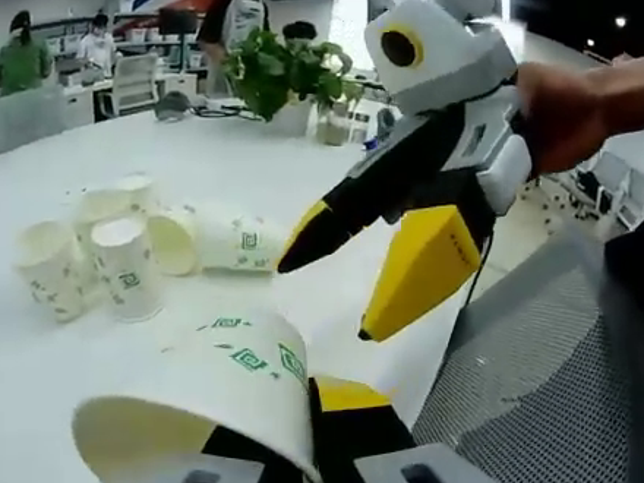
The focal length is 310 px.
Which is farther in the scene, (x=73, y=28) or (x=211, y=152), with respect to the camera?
(x=73, y=28)

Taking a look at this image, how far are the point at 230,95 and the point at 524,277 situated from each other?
1.389 meters

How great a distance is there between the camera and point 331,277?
0.363m

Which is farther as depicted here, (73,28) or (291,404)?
(73,28)

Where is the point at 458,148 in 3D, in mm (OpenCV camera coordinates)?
(60, -39, 121)

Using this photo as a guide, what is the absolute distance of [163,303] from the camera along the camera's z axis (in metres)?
0.280

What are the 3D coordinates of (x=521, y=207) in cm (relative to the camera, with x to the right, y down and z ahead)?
(245.5, -39.8, 322.0)

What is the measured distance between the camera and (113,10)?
2941 millimetres

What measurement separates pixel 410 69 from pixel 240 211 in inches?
9.36

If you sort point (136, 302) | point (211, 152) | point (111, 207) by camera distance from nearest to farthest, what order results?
point (136, 302) < point (111, 207) < point (211, 152)

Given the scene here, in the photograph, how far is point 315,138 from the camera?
875mm

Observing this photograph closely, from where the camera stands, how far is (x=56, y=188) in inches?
17.20

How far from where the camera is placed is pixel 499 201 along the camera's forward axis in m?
0.109

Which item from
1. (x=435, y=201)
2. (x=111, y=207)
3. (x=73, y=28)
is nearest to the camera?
(x=435, y=201)

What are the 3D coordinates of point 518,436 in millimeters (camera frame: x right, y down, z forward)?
(177, 173, 192)

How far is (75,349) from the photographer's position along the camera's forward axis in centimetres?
20.7

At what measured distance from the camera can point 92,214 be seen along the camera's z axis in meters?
0.254

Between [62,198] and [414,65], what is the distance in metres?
0.582

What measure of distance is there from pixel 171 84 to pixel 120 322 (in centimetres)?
319.3

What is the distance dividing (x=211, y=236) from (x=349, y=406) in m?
0.256

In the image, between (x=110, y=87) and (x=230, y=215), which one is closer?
(x=230, y=215)

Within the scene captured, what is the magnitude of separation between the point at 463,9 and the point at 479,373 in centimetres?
31.1

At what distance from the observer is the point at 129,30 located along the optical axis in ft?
10.950
